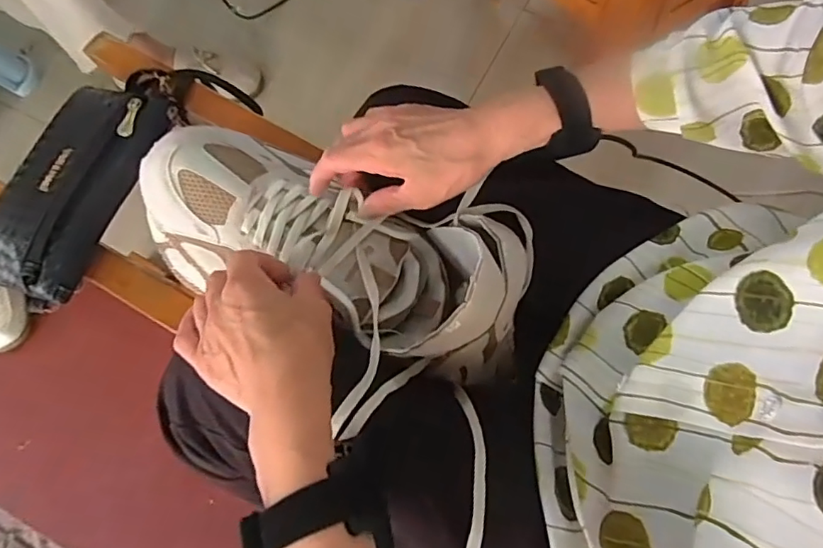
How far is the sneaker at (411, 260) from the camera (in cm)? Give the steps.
Opposite edges: (139, 188), (524, 295)
Real size across the view ≈ 31.4 cm
Apparent size = sqrt((524 - 139)^2 + (295 - 188)^2) = 400 px
Focal length ≈ 540 px
Distance from the camera = focal length * real size / apparent size = 540 * 31.4 / 400 = 42.4 cm
